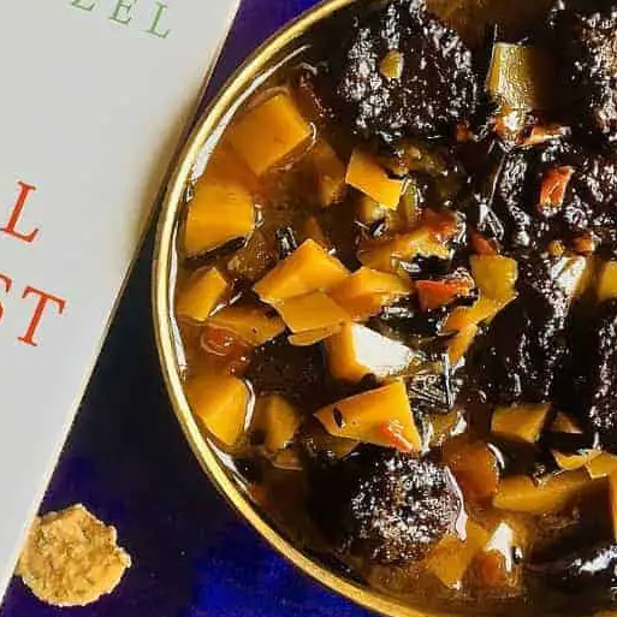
**What depth would a depth sensor at the camera report for the spot at pixel column 389, row 155?**
Approx. 15.7 inches.

**Tell me the distance between the camera and the potato cube at column 375, row 417.**
Approx. 15.5 inches.

**depth of the spot at pixel column 83, row 541**
Approx. 16.7 inches.

**Depth of the spot at pixel column 4, row 259 from the viewer?**
Approx. 16.0 inches.

**distance from the spot at pixel column 389, row 155 to the potato cube at column 375, row 417?**
Approx. 2.2 inches.

**How far back from the lens is the spot at pixel column 177, row 481?**
Approx. 16.9 inches.

